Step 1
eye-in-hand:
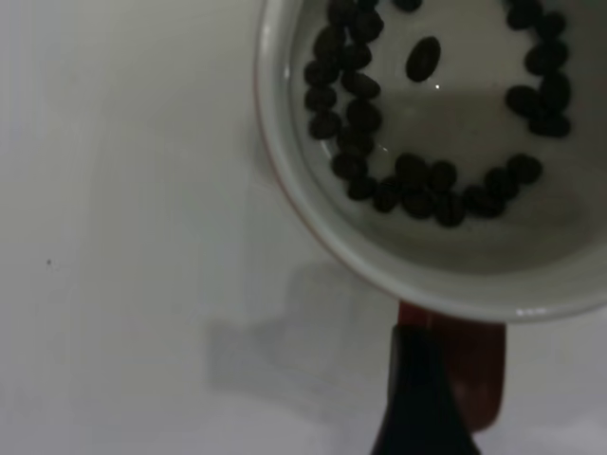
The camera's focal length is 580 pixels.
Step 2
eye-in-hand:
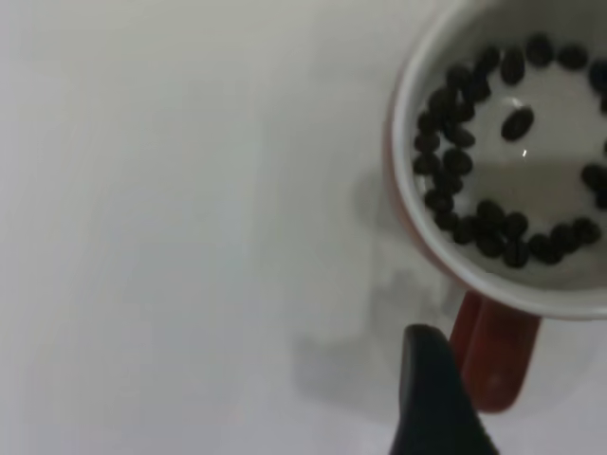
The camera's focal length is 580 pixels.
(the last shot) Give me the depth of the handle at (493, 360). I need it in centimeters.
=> Around 20.3 cm.
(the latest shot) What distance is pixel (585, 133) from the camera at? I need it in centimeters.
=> 21.4 cm.
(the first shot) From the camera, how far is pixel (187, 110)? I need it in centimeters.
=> The depth is 19.2 cm.
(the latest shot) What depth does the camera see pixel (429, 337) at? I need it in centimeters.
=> Somewhere near 11.6 cm.
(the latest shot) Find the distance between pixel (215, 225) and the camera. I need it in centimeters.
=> Roughly 25.8 cm.
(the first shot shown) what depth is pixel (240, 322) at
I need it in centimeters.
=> About 20.4 cm.
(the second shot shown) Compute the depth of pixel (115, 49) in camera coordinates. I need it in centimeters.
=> 26.3 cm, roughly.
